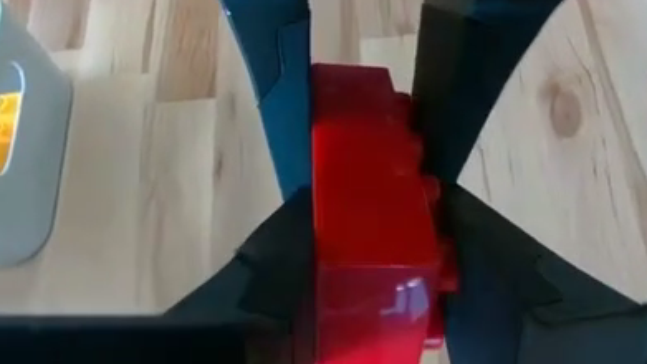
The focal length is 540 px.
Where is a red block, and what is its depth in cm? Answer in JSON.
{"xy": [374, 196], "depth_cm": 9.4}
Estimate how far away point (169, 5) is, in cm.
34.7
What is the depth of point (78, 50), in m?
0.341
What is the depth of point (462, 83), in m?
0.110
